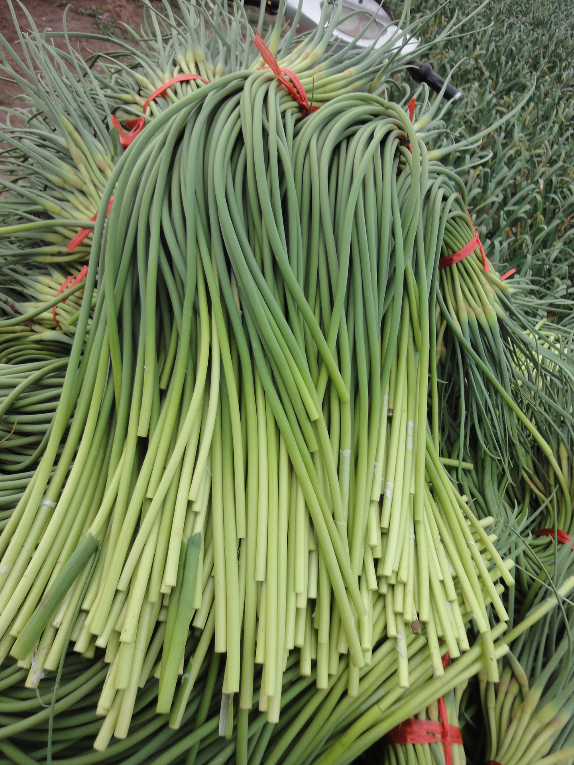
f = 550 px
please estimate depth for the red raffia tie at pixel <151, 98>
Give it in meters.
Close to 0.648 m.
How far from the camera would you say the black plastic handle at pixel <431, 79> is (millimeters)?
About 822 mm.
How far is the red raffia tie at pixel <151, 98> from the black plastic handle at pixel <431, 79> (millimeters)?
They're about 434 mm apart.
